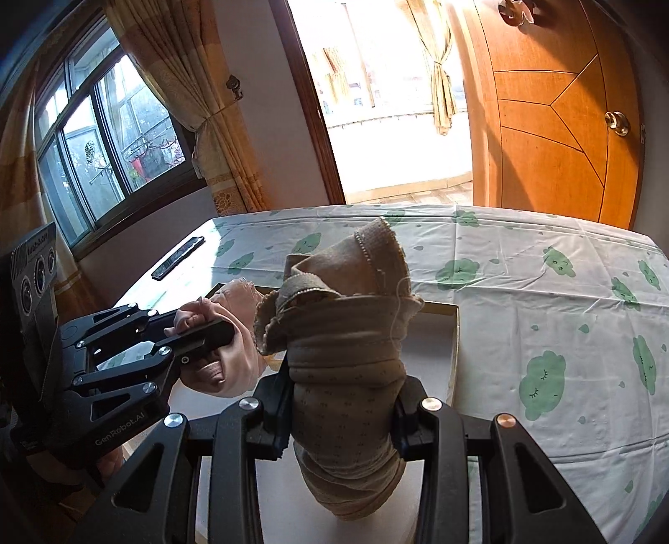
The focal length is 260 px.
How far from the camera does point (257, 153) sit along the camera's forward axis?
0.952 m

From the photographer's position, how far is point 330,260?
98 mm

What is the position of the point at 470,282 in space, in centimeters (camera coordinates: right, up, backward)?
(14.9, 0.8, -26.3)

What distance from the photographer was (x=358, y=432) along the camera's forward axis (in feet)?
0.260

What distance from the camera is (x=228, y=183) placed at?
935 millimetres

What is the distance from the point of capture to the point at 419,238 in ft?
1.159

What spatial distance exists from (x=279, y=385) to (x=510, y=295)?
252 millimetres

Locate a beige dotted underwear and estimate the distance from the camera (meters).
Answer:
(347, 335), 0.084 meters

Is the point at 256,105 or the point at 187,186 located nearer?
the point at 256,105

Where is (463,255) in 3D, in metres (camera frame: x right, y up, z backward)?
(0.162, 0.044, -0.301)

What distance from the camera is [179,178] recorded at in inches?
40.21

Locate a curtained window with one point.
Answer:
(105, 138)

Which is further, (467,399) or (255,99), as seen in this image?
(255,99)

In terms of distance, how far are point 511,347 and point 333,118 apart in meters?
2.589

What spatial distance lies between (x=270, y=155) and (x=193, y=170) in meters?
0.412

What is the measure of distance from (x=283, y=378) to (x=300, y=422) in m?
0.019

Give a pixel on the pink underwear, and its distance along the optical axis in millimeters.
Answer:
[234,368], 135 millimeters

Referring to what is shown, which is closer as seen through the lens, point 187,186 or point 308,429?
point 308,429

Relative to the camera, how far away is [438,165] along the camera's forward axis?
2.398 metres

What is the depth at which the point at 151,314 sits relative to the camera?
0.467ft
